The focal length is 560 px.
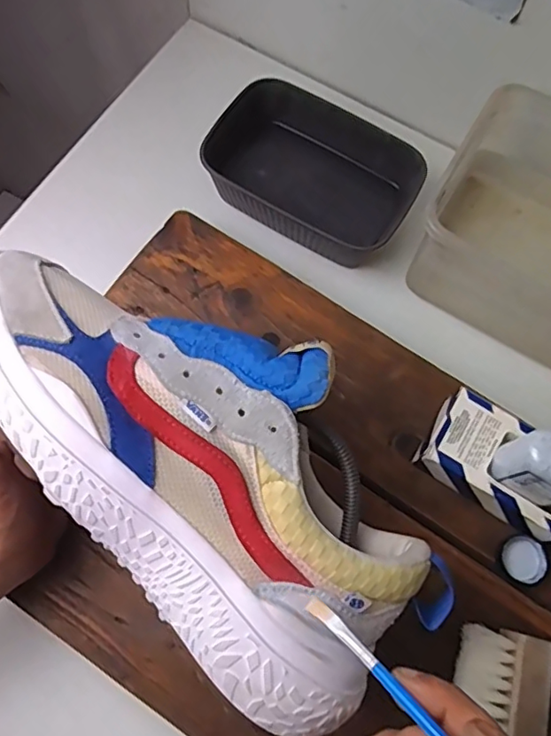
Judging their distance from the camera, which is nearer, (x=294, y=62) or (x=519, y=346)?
(x=519, y=346)

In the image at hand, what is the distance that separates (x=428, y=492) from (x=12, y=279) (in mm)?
285

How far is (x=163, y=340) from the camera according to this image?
288mm

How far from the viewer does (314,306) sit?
414mm

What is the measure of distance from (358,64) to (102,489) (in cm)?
45.3

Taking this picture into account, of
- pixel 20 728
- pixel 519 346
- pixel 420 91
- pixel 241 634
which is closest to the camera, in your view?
pixel 241 634

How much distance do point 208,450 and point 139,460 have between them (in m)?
0.033

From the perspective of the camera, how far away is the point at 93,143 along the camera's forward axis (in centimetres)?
51.5

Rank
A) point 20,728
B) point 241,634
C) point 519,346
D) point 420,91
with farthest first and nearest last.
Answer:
point 420,91, point 519,346, point 20,728, point 241,634

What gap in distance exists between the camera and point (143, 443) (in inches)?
10.42

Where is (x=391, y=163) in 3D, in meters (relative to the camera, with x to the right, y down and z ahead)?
(0.097, -0.172, 0.472)

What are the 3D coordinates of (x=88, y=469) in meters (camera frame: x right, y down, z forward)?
(-0.084, 0.045, 0.251)

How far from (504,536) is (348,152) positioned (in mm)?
331

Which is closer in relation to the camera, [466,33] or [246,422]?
[246,422]

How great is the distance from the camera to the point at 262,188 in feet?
1.670

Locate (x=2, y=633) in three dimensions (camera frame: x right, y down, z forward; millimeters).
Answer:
(-185, 180, 380)

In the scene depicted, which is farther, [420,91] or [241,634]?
[420,91]

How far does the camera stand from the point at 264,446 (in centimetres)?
27.2

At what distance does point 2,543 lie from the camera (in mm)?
282

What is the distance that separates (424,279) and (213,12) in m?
0.342

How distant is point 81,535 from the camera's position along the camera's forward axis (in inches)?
13.87

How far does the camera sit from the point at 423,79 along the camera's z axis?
1.641 ft

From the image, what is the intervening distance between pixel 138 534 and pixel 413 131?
0.456m
